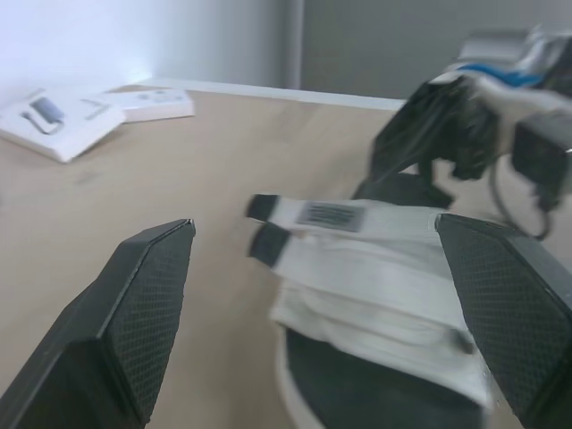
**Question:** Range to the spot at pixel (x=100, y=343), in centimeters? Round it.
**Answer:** 6 cm from the camera.

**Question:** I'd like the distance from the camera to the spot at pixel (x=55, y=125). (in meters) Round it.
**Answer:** I'd estimate 0.42 m.

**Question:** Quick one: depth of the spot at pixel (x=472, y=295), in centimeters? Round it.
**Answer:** About 9 cm from the camera.

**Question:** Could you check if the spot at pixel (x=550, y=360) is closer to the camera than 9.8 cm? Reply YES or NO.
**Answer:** YES

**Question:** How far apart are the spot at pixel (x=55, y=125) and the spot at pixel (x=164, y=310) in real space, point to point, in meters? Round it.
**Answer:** ~0.44 m

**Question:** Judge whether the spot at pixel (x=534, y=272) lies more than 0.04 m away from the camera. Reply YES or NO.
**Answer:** YES

